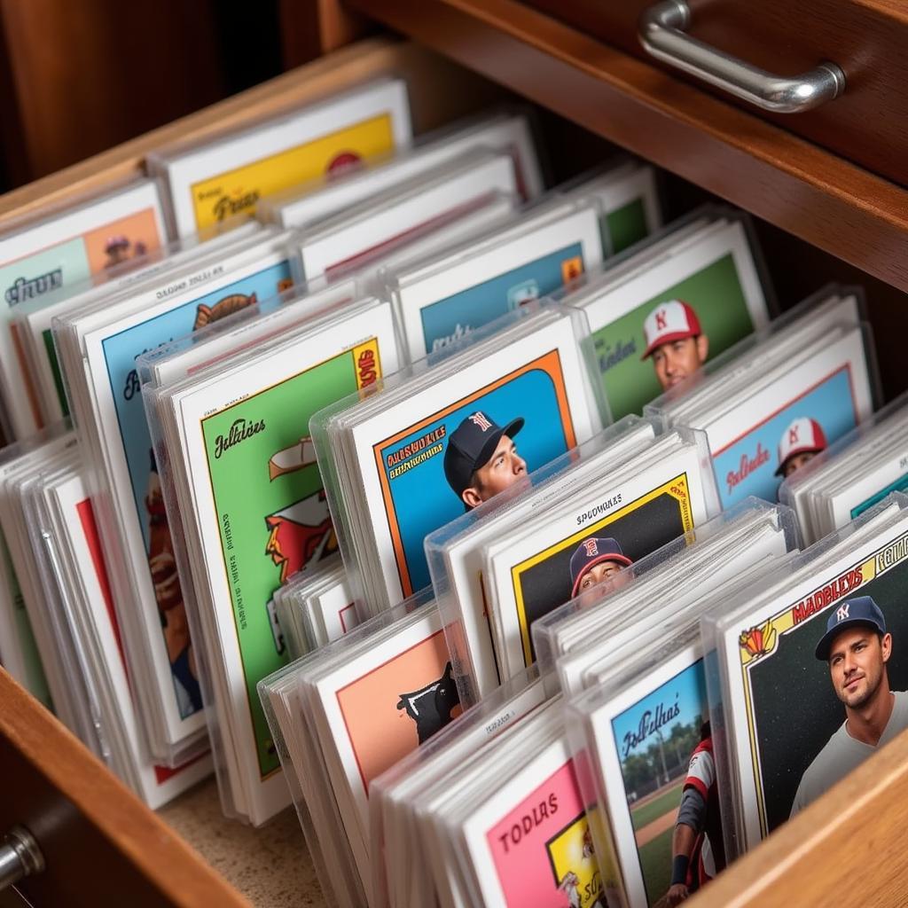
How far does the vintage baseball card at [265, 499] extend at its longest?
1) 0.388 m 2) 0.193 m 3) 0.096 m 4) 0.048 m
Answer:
3
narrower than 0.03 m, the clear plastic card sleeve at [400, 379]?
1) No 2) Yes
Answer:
1
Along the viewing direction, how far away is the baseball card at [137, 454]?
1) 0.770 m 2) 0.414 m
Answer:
2
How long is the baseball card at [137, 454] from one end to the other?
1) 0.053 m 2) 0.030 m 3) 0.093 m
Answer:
3
